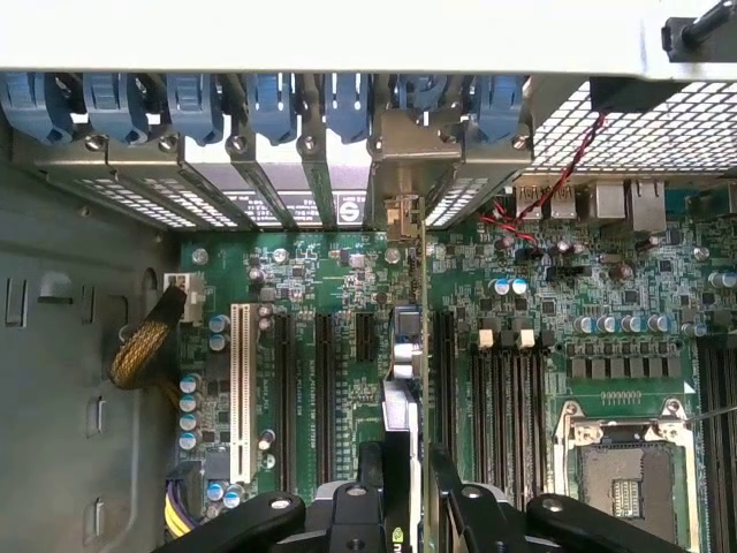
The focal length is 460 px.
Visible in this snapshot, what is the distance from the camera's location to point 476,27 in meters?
0.09

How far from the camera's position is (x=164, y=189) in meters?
0.15

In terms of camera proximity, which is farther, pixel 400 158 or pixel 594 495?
pixel 594 495

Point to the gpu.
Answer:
(401,370)

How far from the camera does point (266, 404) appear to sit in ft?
0.76

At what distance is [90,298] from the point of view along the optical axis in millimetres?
168

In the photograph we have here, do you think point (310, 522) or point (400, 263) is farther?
point (400, 263)

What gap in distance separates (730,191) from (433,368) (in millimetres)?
174

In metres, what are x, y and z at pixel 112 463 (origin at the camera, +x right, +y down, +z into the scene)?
(-0.103, 0.073, 0.181)

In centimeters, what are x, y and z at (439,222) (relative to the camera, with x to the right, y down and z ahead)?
(3.4, -2.8, 21.8)

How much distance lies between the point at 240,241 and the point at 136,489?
0.409ft

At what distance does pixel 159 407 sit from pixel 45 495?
0.08 metres

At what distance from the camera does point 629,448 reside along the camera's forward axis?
234 millimetres

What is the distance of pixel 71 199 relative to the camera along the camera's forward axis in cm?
15.4

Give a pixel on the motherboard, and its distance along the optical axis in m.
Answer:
[598,288], 0.242 m

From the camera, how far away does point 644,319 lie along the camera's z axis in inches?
9.52

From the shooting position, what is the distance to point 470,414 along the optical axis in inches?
9.22

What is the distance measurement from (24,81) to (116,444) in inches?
5.50

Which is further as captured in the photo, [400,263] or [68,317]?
[400,263]
